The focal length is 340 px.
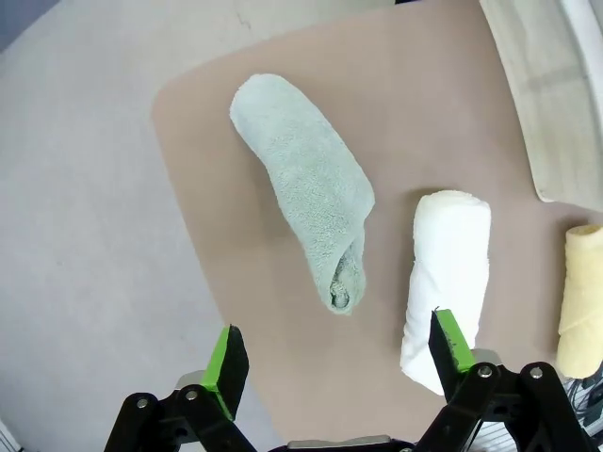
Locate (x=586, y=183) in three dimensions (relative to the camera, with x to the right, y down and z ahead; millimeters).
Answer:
(271, -44, 240)

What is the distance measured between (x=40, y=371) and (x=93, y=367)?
598 millimetres

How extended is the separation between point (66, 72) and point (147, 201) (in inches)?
30.72

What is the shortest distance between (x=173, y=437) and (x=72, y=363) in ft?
7.040

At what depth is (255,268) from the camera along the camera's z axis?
15.83 inches

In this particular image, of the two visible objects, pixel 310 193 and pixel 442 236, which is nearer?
pixel 310 193

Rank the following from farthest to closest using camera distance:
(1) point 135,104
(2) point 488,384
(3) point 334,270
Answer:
1. (1) point 135,104
2. (3) point 334,270
3. (2) point 488,384

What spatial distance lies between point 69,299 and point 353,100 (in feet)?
5.857

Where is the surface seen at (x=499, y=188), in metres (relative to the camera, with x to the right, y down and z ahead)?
(0.235, -0.048, 0.354)

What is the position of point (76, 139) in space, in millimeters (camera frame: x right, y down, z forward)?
(-1015, -408, 1281)

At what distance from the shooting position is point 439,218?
0.302 metres

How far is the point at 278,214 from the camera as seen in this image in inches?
15.11

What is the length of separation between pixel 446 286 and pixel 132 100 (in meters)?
1.371

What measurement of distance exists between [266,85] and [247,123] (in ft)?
0.143

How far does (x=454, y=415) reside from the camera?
0.072m

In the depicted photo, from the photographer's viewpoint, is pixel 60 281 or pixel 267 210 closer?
pixel 267 210

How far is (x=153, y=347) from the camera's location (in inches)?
58.77

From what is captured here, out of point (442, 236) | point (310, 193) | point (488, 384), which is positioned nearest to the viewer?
point (488, 384)

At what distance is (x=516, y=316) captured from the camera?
1.278 feet

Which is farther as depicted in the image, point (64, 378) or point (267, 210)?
point (64, 378)

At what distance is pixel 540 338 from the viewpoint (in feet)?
1.294

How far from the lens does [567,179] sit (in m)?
0.271

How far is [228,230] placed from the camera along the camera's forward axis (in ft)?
1.290
